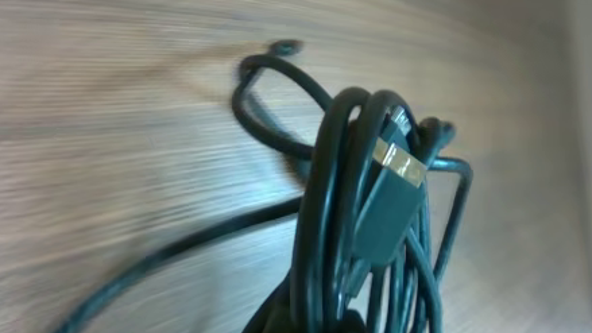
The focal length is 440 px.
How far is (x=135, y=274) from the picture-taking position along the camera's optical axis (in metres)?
0.21

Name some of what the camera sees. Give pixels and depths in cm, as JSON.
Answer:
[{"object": "silvery plug", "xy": [399, 165], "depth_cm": 11.4}]

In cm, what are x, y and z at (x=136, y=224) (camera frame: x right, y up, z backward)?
(-7.6, -2.8, -21.3)

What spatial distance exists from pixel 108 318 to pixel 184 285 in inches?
1.53

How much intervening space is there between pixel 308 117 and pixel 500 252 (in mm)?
332

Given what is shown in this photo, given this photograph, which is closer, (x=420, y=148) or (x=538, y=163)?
(x=420, y=148)

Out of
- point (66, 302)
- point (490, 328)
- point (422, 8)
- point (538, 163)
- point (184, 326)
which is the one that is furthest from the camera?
point (538, 163)

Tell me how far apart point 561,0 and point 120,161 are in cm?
78.3

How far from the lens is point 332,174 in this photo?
0.10 meters

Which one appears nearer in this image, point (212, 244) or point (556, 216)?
point (212, 244)

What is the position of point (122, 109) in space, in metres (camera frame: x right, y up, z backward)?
(-0.082, 0.027, -0.213)

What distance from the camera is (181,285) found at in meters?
0.23

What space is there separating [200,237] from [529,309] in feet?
1.63

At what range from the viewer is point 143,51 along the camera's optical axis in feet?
0.73

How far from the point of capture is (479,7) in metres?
0.49

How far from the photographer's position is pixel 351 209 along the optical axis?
0.305ft

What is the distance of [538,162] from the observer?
1.963 feet

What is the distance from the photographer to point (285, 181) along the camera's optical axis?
279mm
